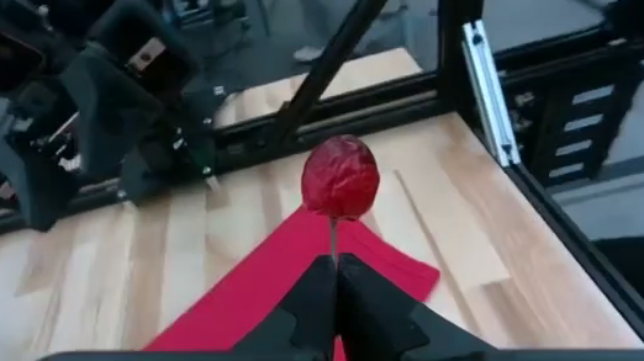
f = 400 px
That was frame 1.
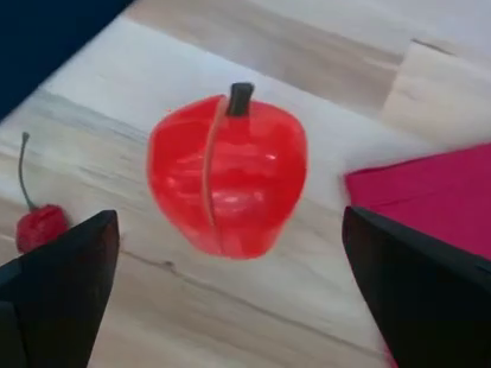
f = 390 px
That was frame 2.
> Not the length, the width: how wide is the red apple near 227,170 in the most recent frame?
2 inches.
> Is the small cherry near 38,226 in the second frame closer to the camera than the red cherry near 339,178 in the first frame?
No.
